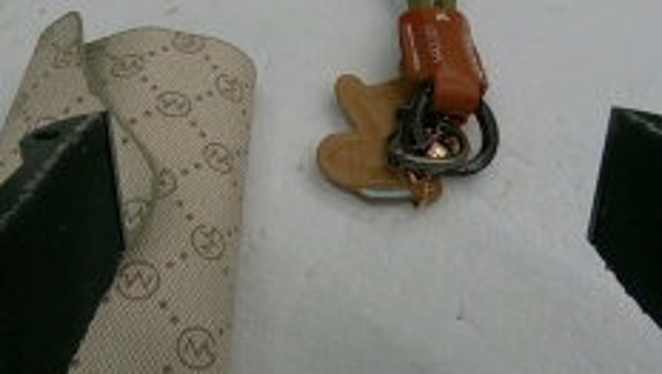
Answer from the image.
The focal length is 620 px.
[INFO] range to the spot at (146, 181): 12.9 cm.
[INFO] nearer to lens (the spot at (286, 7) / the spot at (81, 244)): The spot at (81, 244).
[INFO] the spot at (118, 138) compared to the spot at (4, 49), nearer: The spot at (118, 138).
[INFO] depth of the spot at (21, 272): 7.3 cm.
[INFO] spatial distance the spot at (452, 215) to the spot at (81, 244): 10.7 cm.
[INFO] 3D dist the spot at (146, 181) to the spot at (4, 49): 10.0 cm.
